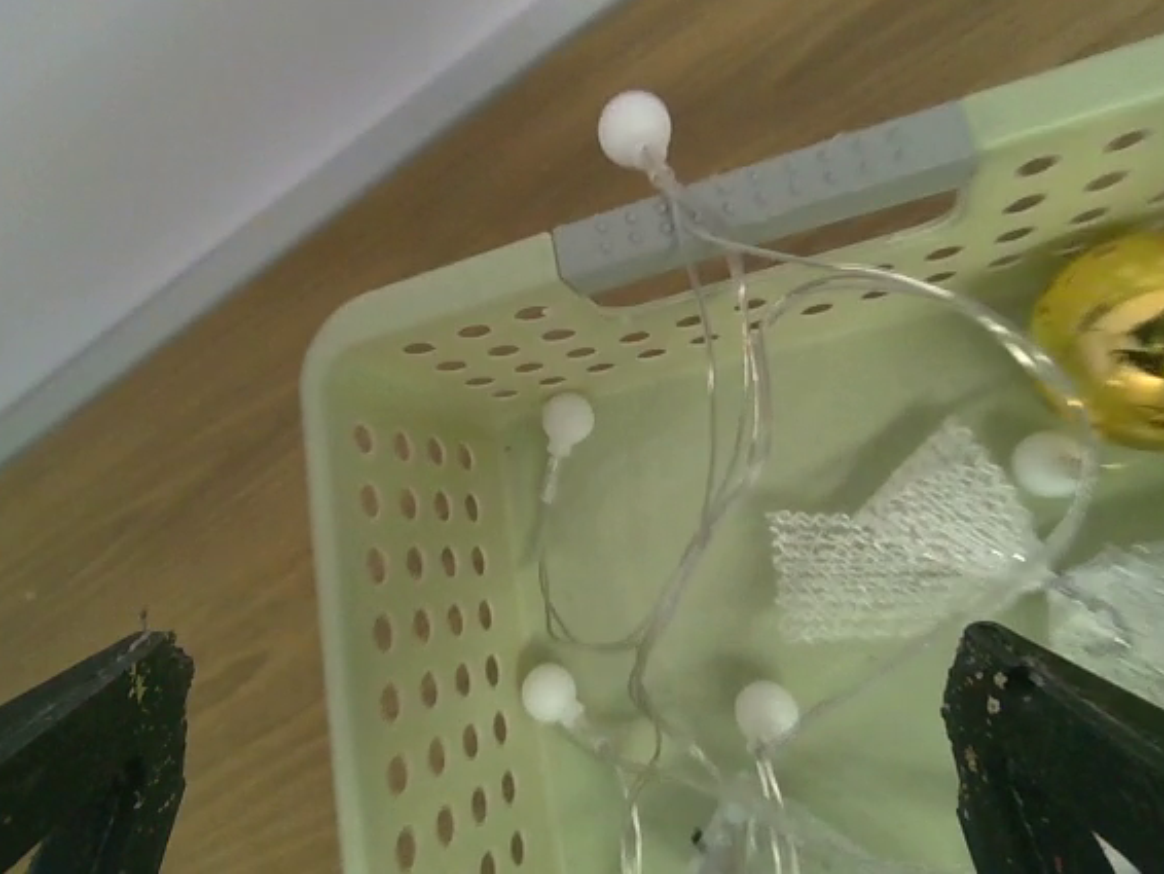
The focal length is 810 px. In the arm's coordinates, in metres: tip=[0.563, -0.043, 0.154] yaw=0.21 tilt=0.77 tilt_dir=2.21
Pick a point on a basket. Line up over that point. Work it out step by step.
Basket: pixel (430, 371)
Going straight down, the gripper lands at: (751, 623)
Error right in the image ≈ -0.063 m
Error up in the image ≈ 0.063 m
Image right, in the arm's axes = (cos(yaw), sin(yaw)) = (cos(0.21), sin(0.21)) = (0.978, 0.208)
Image up, in the arm's axes = (-sin(yaw), cos(yaw)) = (-0.208, 0.978)
Move = error right × image right + error up × image up = -0.063 × (0.978, 0.208) + 0.063 × (-0.208, 0.978) = (-0.075, 0.049) m
New position = tip + move = (0.563, -0.043) + (-0.075, 0.049) = (0.488, 0.006) m
Distance to move = √((-0.075)² + 0.049²) = 0.090 m
Already lined up (within 0.02 m)? 0.090 ≥ 0.02, so no
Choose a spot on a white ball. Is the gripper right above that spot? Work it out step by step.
White ball: pixel (1047, 457)
Going straight down, the gripper lands at: (751, 623)
Error right in the image ≈ 0.074 m
Error up in the image ≈ 0.038 m
Image right, in the arm's axes = (cos(yaw), sin(yaw)) = (cos(0.21), sin(0.21)) = (0.978, 0.208)
Image up, in the arm's axes = (-sin(yaw), cos(yaw)) = (-0.208, 0.978)
Move = error right × image right + error up × image up = 0.074 × (0.978, 0.208) + 0.038 × (-0.208, 0.978) = (0.064, 0.053) m
New position = tip + move = (0.563, -0.043) + (0.064, 0.053) = (0.627, 0.010) m
Distance to move = √(0.064² + 0.053²) = 0.083 m
Lined up (within 0.02 m)? 0.083 ≥ 0.02, so no
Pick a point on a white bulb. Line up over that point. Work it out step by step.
White bulb: pixel (636, 122)
Going straight down, the gripper lands at: (751, 623)
Error right in the image ≈ -0.002 m
Error up in the image ≈ 0.102 m
Image right, in the arm's axes = (cos(yaw), sin(yaw)) = (cos(0.21), sin(0.21)) = (0.978, 0.208)
Image up, in the arm's axes = (-sin(yaw), cos(yaw)) = (-0.208, 0.978)
Move = error right × image right + error up × image up = -0.002 × (0.978, 0.208) + 0.102 × (-0.208, 0.978) = (-0.023, 0.099) m
New position = tip + move = (0.563, -0.043) + (-0.023, 0.099) = (0.540, 0.056) m
Distance to move = √((-0.023)² + 0.099²) = 0.102 m
Already lined up (within 0.02 m)? 0.102 ≥ 0.02, so no
